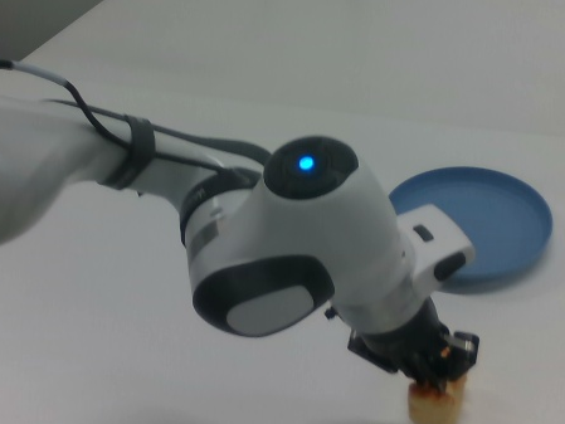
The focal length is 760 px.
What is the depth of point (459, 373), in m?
0.73
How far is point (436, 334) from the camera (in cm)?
69.3
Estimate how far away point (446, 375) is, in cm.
74.0
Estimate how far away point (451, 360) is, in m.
0.75
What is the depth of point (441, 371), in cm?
74.9
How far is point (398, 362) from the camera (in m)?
0.74
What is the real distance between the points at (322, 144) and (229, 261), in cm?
11.4
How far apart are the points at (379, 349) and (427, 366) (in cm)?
7.2
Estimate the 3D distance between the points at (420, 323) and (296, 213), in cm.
19.7
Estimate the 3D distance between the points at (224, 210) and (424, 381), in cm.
32.4
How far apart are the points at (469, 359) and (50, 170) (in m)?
0.42
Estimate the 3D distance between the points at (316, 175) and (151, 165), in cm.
15.5
